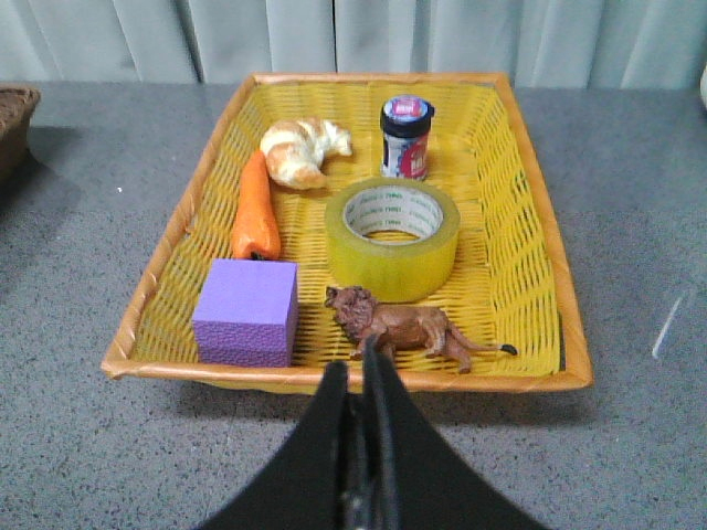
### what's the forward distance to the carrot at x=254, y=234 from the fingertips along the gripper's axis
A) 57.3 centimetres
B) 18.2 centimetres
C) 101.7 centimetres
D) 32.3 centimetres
D) 32.3 centimetres

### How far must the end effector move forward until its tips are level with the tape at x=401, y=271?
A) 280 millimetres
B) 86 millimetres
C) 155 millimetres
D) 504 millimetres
A) 280 millimetres

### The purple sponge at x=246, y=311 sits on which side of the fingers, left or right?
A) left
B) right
A) left

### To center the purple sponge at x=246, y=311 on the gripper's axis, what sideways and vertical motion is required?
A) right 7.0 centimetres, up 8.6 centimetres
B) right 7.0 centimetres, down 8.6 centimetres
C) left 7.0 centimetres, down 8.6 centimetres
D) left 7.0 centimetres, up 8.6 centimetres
C) left 7.0 centimetres, down 8.6 centimetres

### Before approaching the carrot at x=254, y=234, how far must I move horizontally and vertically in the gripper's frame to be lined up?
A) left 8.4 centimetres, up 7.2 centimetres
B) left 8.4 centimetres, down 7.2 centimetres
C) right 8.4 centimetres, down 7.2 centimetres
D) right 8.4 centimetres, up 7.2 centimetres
B) left 8.4 centimetres, down 7.2 centimetres

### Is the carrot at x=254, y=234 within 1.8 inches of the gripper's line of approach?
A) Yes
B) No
B) No

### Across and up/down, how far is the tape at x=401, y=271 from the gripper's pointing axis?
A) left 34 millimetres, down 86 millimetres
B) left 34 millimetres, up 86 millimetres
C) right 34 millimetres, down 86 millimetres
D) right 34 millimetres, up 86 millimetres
C) right 34 millimetres, down 86 millimetres

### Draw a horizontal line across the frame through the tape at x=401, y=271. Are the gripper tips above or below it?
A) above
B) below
B) below

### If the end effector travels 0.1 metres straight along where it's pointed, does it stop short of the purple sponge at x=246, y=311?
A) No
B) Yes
B) Yes

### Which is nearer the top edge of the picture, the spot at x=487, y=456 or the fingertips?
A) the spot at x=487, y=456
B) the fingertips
B) the fingertips

